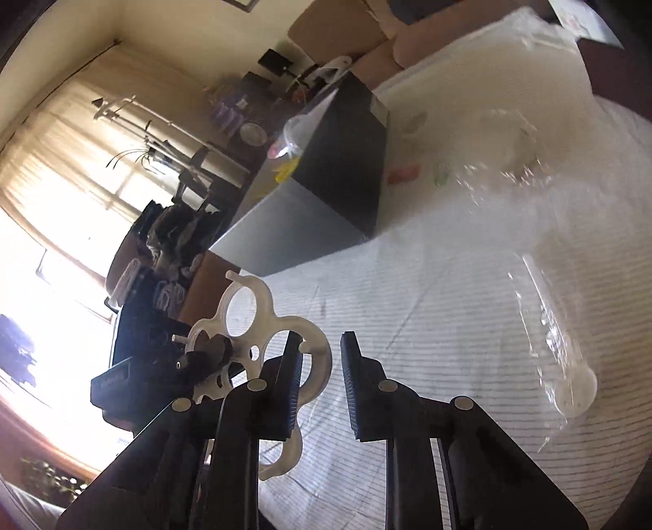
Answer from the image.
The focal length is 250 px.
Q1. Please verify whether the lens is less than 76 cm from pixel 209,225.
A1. no

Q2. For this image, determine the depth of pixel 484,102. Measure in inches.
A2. 8.8

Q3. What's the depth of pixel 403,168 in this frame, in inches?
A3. 11.9

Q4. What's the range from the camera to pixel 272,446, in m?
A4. 0.236

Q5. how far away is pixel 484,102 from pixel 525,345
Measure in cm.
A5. 30.7

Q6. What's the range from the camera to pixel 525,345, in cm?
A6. 11.4

